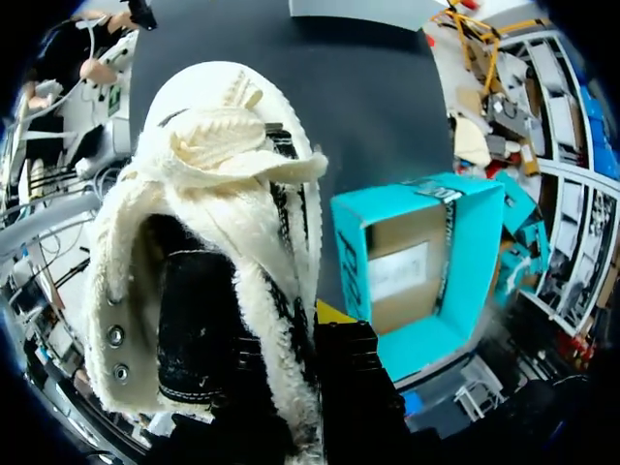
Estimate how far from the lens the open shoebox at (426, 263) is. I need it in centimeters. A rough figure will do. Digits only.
43
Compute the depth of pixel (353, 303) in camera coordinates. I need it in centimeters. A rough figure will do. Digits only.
35
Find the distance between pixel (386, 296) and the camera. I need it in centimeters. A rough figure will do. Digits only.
44
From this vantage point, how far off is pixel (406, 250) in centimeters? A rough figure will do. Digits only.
41
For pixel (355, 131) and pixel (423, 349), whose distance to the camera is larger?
pixel (423, 349)
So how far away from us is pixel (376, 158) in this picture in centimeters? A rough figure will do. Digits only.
35
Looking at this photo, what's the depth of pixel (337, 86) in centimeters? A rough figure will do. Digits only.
30
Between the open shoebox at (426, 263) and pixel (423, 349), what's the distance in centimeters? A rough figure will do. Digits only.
22
